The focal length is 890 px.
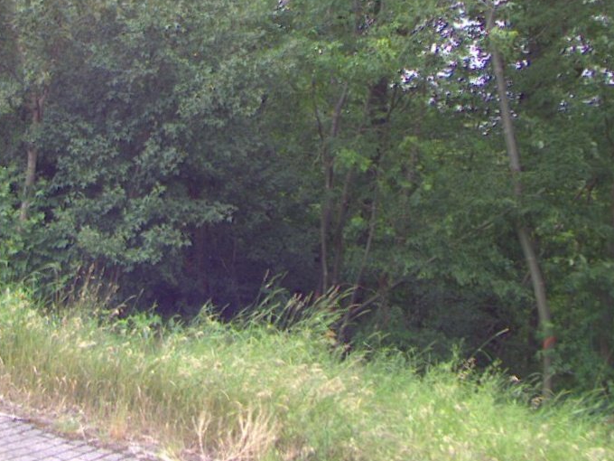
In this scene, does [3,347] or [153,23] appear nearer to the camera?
[3,347]

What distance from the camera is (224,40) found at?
11.2 meters

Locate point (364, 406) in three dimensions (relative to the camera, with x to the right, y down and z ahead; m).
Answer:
(0.36, 1.15, 6.35)

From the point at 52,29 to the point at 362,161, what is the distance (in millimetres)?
4458

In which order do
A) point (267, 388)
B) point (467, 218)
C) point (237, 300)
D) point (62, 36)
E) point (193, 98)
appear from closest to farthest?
point (267, 388)
point (62, 36)
point (193, 98)
point (467, 218)
point (237, 300)

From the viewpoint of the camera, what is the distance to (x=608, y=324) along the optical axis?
12.0 metres

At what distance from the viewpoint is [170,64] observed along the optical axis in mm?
10778

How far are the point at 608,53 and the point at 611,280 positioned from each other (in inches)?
99.2

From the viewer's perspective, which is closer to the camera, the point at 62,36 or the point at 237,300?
the point at 62,36

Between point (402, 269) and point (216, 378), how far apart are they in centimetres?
992

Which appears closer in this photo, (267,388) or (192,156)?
(267,388)

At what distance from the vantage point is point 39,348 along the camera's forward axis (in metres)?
6.12

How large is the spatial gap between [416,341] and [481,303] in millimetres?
1490

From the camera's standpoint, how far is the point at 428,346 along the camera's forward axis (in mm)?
14170

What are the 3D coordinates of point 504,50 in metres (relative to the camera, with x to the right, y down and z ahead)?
(2.06, -1.89, 10.47)

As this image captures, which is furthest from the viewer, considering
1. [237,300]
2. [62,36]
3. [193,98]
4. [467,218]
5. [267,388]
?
[237,300]

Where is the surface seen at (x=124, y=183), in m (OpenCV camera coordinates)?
(-2.45, -0.60, 11.85)

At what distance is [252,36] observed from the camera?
11086 millimetres

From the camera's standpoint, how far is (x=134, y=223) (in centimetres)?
1100

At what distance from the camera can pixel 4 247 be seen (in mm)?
10838

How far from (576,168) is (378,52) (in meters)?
2.75

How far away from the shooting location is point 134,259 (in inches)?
420

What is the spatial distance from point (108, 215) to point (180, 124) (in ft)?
5.07
